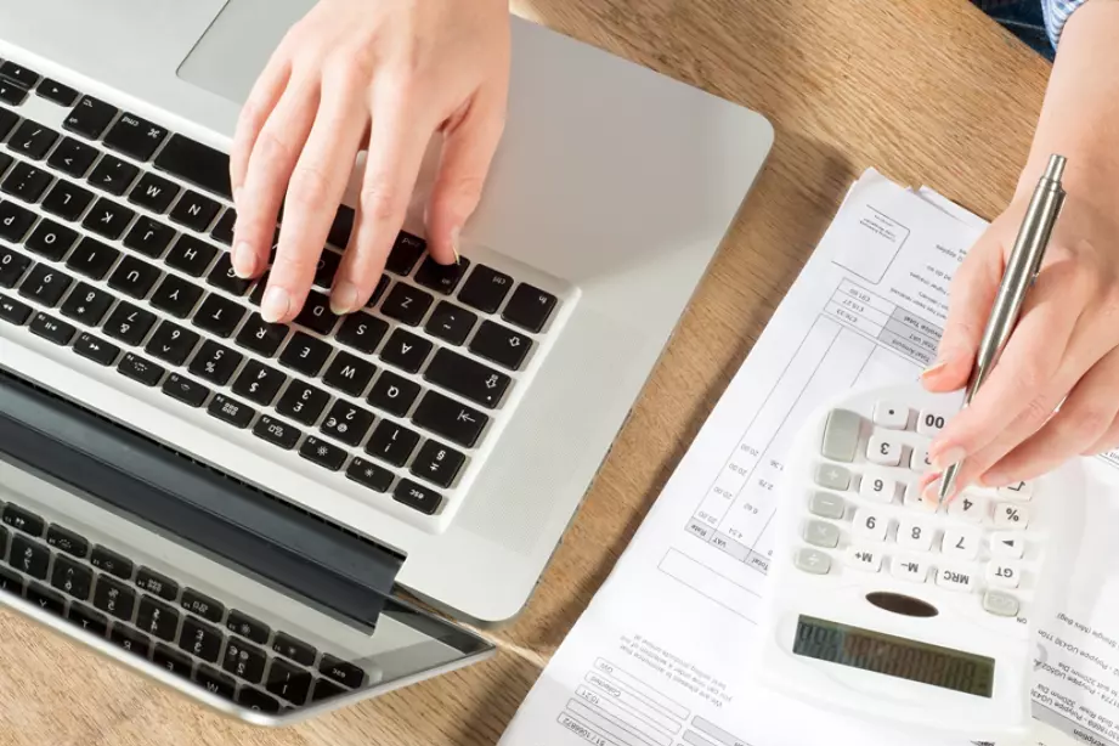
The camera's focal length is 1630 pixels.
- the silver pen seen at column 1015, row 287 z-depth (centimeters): 61.4
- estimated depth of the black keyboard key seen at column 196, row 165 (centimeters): 69.5
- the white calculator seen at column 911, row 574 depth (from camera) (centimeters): 63.5
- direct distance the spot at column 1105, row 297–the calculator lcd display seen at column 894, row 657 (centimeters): 16.4
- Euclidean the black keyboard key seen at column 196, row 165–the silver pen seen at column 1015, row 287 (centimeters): 34.4
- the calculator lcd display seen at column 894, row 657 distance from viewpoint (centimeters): 62.8
